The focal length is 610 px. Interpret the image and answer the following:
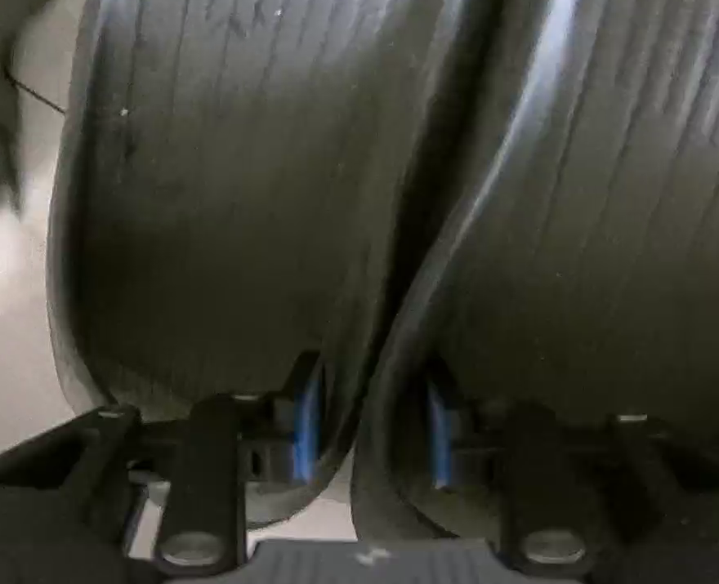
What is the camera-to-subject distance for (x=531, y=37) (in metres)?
0.106

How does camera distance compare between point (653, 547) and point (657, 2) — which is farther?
point (657, 2)

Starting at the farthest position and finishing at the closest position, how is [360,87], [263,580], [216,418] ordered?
[360,87] > [216,418] > [263,580]

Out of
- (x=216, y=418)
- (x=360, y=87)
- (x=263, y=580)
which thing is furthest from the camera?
(x=360, y=87)

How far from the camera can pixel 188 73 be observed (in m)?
0.155

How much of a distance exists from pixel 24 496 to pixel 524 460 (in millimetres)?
68

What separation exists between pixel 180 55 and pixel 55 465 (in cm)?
11.6

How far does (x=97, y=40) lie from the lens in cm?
15.5

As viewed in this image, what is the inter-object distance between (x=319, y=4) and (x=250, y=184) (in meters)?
0.052

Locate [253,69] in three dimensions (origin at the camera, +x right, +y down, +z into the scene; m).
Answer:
(-0.028, -0.058, 0.150)

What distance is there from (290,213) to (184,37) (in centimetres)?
5.8

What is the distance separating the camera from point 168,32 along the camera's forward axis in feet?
0.497

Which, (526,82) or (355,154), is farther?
(355,154)

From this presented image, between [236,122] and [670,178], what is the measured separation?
0.362 feet

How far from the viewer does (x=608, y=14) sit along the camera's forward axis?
10.2 cm

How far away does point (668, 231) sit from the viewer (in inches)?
4.53

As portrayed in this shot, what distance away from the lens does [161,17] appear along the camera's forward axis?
0.150 metres

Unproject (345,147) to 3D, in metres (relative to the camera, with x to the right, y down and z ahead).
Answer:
(-0.004, -0.037, 0.151)

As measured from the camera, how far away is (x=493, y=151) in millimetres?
117

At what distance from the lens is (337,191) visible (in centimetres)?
15.5

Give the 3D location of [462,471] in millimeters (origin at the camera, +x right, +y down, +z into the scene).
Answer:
(18, 32, 102)

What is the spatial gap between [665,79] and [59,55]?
0.271m
